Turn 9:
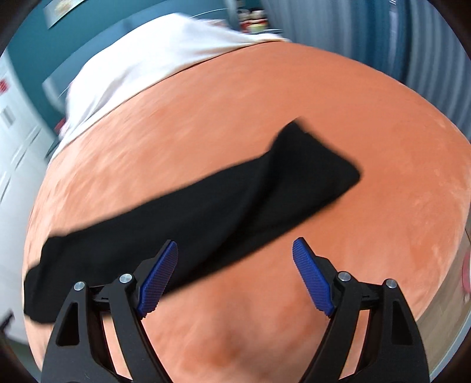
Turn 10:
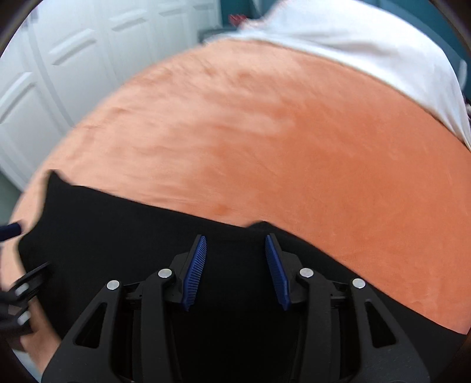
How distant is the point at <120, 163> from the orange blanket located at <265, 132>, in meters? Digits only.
0.201
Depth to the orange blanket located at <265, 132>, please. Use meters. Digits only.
0.230
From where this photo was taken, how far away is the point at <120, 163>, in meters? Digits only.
0.211
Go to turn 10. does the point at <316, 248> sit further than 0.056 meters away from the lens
yep
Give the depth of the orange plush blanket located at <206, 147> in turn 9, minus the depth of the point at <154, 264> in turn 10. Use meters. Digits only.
0.198
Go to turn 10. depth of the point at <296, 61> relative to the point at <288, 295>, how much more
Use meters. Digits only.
0.377
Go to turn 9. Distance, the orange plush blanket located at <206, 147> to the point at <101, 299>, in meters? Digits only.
0.300
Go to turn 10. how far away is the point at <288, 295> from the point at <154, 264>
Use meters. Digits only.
0.108
